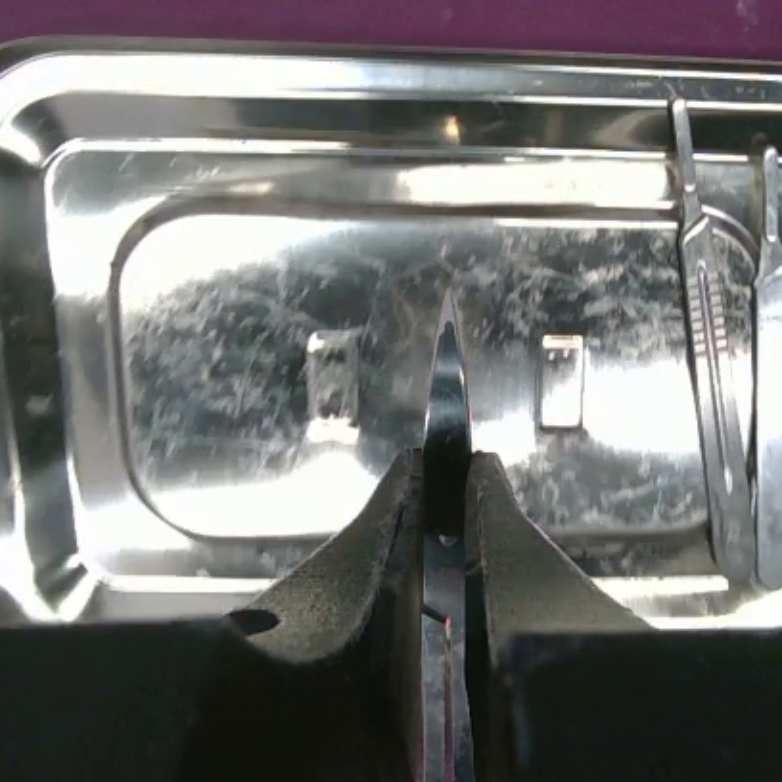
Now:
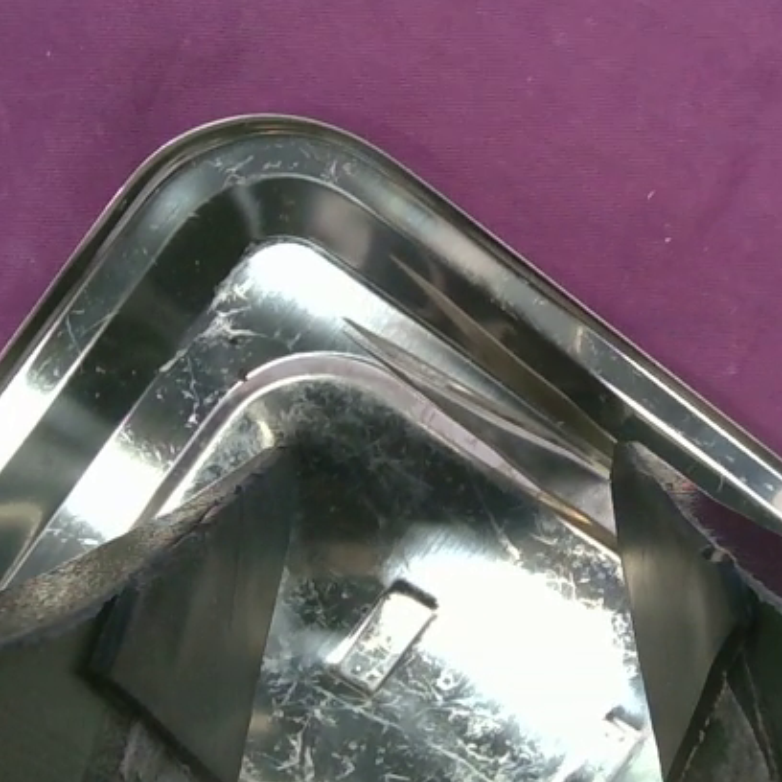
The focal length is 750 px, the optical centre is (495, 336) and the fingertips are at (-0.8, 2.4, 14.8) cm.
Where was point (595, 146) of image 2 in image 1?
out of view
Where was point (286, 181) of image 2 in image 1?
[28, 110]
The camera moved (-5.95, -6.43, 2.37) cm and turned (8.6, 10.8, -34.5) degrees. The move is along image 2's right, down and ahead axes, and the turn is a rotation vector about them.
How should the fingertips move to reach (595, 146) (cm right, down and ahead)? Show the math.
In image 1: out of view, so can't triangulate
Estimated depth: about 15.6 cm
Right of the camera = (x - centre x) * depth / focal length = (595 - 495) * 15.6 / 750 = 2.1 cm
Down from the camera = (y - centre y) * depth / focal length = (146 - 336) * 15.6 / 750 = -4.0 cm
Offset = (right, down, depth) - fingertips = (2.1, -4.0, 15.6) - (-0.8, 2.4, 14.8) = (2.9, -6.4, 0.8) cm
Between the fingers? no
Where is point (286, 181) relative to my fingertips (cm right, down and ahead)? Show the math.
In image 1: (28, 110)
Lens distortion: small
Without the rotation = (28, 110) rotated by (-8.6, -10.8, 34.5) degrees = (54, -74)
Shift in y = -74 - 181 = -255 px
Pixels from centre = -74 - 336 = -410 px
Depth = (focal length * move down - pixels from centre * move ahead) / shift = (750 * (-6.43) - (-410) * 2.37) / (-255) = (-4822.5 - (-971.7)) / (-255) = -3850.8 / (-255) = 15.1 cm
Right of the camera = (x - centre x) * depth / focal length = (286 - 495) * 15.1 / 750 = -4.2 cm
Down from the camera = (y - centre y) * depth / focal length = (181 - 336) * 15.1 / 750 = -3.1 cm
Offset = (right, down, depth) - fingertips = (-4.2, -3.1, 15.1) - (-0.8, 2.4, 14.8) = (-3.4, -5.5, 0.3) cm
Between the fingers? no
